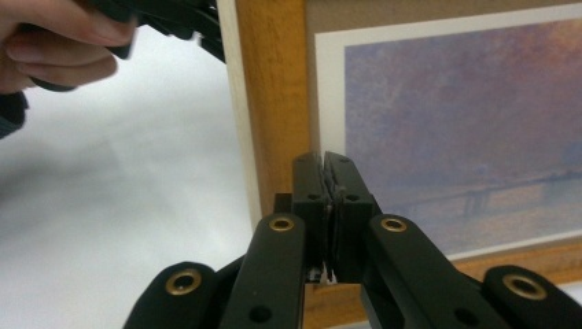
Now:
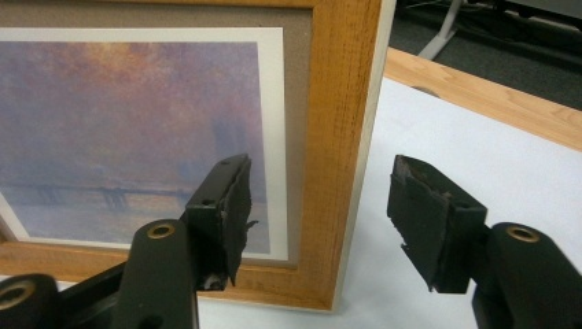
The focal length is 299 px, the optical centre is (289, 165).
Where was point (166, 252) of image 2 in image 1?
on the gripper
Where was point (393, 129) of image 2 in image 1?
out of view
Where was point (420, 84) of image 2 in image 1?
out of view
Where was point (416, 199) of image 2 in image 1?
on the gripper
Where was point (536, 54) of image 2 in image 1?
out of view
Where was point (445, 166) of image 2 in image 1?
out of view
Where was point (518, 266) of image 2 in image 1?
on the gripper
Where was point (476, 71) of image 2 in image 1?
out of view
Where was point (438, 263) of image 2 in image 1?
on the gripper
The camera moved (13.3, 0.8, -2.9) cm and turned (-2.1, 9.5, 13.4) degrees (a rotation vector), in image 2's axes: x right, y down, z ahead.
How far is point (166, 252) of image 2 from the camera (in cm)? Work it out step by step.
Match in image 1: it moves with the camera, so can't triangulate
Estimated depth ≈ 5.7 cm
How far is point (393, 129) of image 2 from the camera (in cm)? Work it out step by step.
Match in image 1: out of view, so can't triangulate
Estimated depth ≈ 29.2 cm
